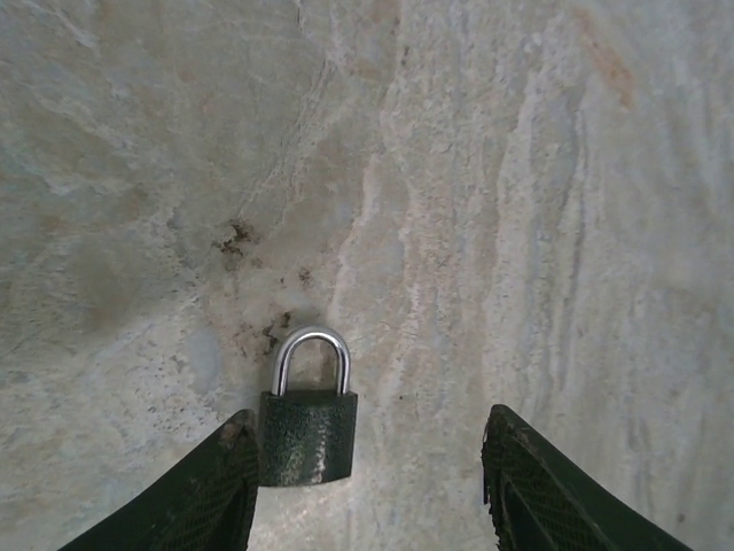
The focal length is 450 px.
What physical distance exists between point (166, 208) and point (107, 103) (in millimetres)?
33

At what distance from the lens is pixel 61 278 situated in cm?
12.2

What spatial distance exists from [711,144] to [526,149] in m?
0.15

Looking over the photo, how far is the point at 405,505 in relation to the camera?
17.4 cm

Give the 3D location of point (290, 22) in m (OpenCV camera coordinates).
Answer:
(-0.025, -0.085, 0.149)

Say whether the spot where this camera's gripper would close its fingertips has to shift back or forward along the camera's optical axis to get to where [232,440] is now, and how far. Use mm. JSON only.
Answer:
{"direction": "back", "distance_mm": 18}

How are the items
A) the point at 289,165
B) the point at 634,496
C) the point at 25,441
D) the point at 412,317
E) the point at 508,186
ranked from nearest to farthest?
the point at 25,441 < the point at 289,165 < the point at 412,317 < the point at 508,186 < the point at 634,496

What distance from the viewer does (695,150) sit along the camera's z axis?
258 millimetres

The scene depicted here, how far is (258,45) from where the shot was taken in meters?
0.14

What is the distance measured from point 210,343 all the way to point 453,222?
0.10 m

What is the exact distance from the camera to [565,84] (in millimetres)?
208

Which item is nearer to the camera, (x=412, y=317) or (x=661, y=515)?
(x=412, y=317)

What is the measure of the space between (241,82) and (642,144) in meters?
0.21

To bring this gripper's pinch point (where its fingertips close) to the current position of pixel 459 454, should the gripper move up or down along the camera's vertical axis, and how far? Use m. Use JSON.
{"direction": "down", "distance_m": 0.040}

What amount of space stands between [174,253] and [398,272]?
0.257ft

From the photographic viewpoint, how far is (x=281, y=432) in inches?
5.55

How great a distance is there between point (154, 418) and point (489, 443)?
0.321 feet

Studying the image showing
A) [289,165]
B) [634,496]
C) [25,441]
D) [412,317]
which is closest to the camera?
[25,441]

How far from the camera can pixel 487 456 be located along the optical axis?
93 mm

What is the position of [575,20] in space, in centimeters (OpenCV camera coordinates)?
(9.9, -12.2, 21.0)

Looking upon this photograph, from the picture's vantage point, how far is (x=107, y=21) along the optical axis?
0.12 metres

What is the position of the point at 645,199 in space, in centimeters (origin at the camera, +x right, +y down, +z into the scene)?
(14.9, -4.2, 23.7)

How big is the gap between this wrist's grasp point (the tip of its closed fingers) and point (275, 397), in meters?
0.05

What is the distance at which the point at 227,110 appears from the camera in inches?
5.53

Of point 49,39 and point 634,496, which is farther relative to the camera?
point 634,496

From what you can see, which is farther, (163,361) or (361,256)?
(361,256)

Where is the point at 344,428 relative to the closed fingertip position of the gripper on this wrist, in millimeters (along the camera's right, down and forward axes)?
(-8, 17, 54)
